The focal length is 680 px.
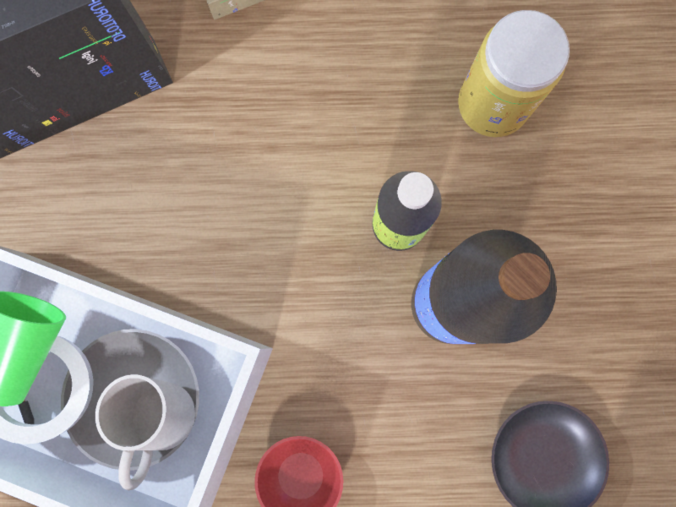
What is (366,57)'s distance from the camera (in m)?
0.792

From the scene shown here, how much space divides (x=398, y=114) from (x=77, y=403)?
0.462 m

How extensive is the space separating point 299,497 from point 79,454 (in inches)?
9.45

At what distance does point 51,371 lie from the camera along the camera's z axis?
74.2 centimetres

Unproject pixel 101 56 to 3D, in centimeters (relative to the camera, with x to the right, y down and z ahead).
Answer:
(-23.2, -19.4, 66.9)

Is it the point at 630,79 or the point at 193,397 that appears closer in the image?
the point at 193,397

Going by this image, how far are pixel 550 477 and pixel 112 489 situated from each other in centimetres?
45.8

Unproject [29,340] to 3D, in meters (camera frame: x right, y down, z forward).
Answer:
(-0.277, 0.078, 0.610)

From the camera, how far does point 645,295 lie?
29.67 inches

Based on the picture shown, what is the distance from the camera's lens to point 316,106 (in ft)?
2.572

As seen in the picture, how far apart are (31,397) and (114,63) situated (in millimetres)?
367

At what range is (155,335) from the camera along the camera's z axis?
706 millimetres

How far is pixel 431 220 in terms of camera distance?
63.6 centimetres

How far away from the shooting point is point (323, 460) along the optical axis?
723 mm

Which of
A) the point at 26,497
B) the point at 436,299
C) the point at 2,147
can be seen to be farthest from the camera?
the point at 2,147

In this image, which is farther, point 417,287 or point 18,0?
point 417,287

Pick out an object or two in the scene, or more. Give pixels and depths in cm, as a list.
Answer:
- bottle (486, 291): 47.9 cm

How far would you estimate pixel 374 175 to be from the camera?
773mm
